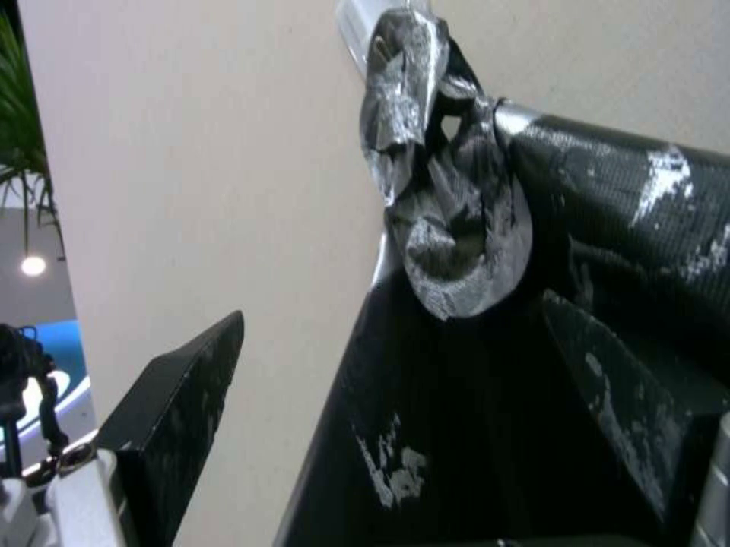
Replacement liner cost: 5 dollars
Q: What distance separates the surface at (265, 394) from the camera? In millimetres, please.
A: Approx. 253 mm
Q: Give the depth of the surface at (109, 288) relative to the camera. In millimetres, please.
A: Approx. 462 mm
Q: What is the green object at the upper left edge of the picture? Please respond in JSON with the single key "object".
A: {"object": "plant"}
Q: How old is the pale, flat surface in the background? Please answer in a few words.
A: Cannot tell from the photo.
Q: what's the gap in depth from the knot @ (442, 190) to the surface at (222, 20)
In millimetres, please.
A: Approx. 136 mm
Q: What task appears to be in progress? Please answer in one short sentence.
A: The gripper appears to be reaching for a knotted piece of shiny black plastic.
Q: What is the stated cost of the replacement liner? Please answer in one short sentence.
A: The stated cost of the replacement liner is 5 dollars.
